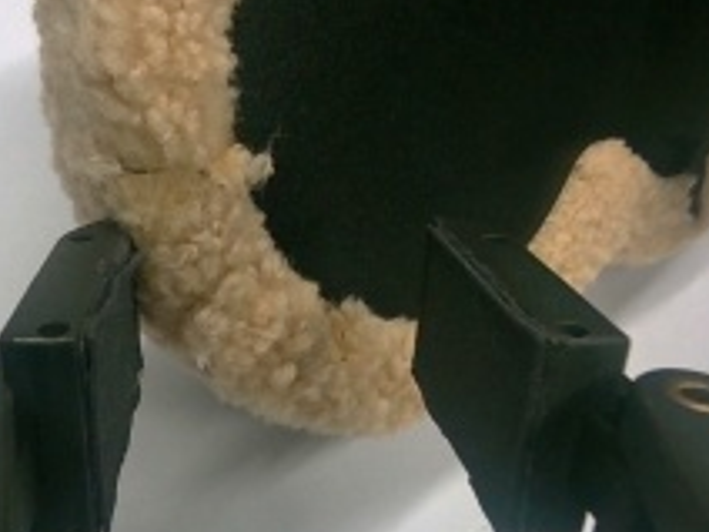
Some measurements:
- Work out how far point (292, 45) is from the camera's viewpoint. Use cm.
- 10.3 cm.
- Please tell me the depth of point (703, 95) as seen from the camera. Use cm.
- 18.7 cm.
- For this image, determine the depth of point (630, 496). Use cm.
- 7.8 cm.
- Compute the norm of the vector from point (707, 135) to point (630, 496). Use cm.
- 14.1 cm.
